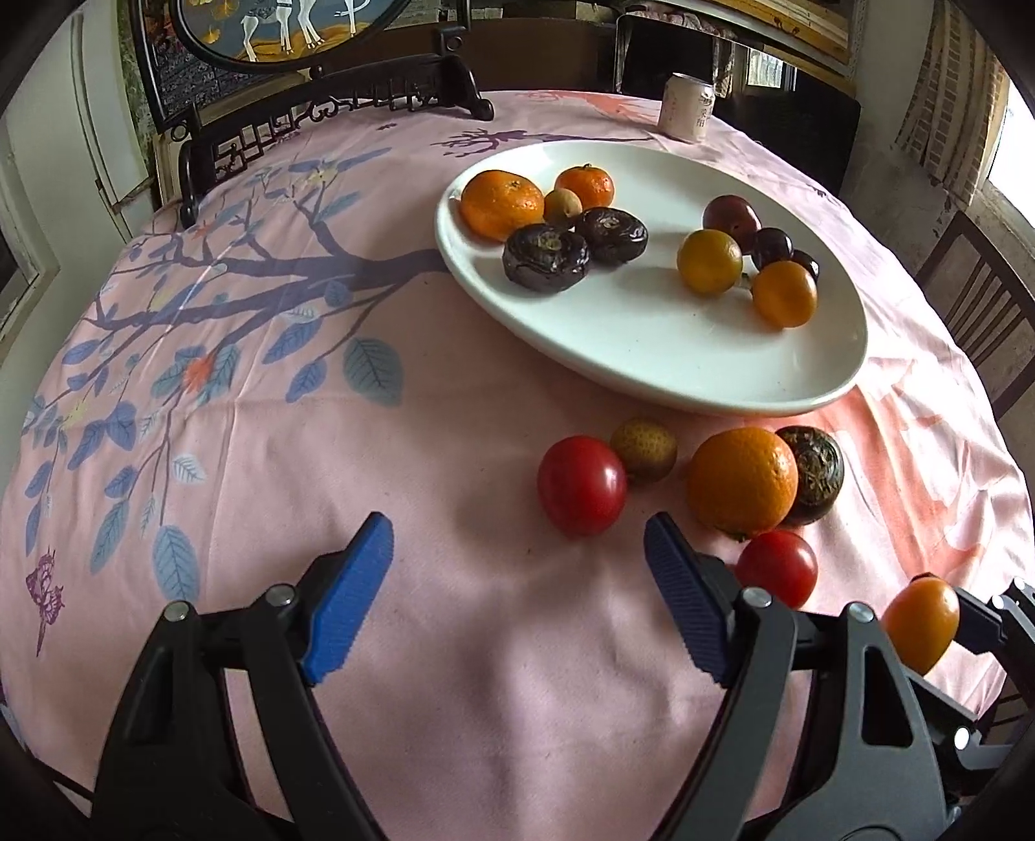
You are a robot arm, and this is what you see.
Prompt: At what distance from the camera does the white plate @ (631, 328) appear? Report lengths in centimetres. Answer in JSON.
Response: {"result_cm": 17.7}

Prompt: Compared to 1 cm, is the red tomato @ (580, 471) wider? Answer in JSON.
Response: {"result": true}

Prompt: Checking: how far is the pink printed cloth @ (285, 369) from my camera right now? Report lengths in centimetres. Answer in JSON.
Response: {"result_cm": 16.8}

